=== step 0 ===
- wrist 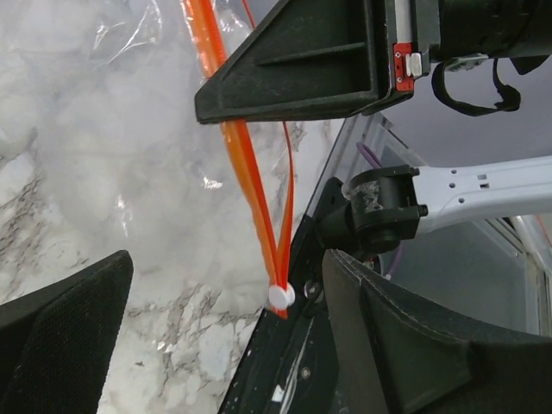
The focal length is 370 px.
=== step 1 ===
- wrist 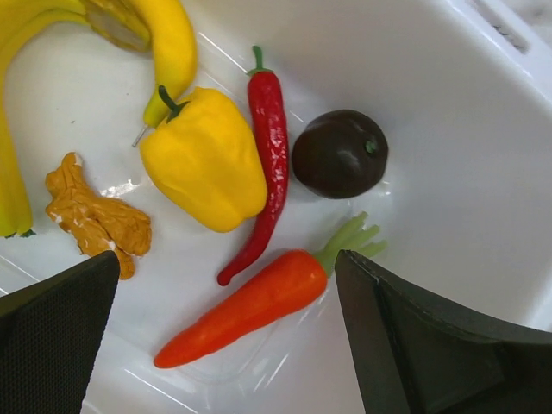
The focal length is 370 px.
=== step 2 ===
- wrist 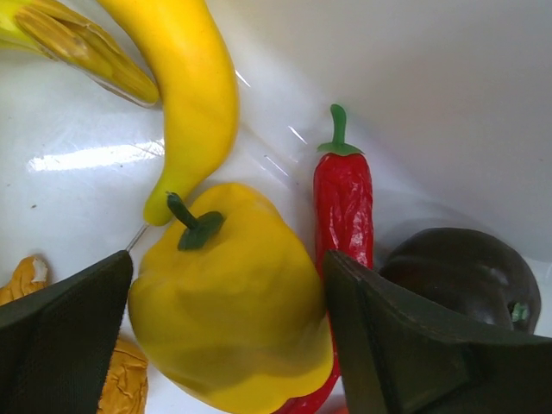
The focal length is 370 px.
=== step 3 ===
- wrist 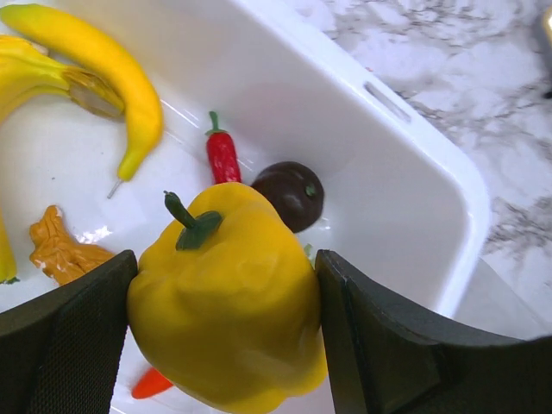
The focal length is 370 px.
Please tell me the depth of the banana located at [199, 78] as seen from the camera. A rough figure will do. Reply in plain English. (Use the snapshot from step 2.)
Somewhere near 136 millimeters.

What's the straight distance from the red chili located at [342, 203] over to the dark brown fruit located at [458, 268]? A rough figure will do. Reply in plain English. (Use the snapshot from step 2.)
My estimate is 51 millimeters.

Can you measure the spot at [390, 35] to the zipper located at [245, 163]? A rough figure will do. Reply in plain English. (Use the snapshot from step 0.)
They're about 83 millimeters apart.

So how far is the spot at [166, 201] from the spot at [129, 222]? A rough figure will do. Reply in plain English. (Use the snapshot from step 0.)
~49 millimeters

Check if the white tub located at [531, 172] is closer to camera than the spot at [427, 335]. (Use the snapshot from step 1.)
No.

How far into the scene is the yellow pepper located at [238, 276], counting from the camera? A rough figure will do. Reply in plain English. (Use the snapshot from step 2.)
Looks like 111 millimeters.

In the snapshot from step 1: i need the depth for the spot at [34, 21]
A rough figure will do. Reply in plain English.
Close to 223 millimeters.

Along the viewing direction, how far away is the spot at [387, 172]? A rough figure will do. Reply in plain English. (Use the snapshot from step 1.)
The spot at [387, 172] sits about 309 millimeters away.

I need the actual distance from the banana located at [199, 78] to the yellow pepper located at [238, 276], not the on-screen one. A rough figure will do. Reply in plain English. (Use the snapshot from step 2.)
Close to 75 millimeters.

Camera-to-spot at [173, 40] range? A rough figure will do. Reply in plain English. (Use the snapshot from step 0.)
I'd estimate 510 millimeters.

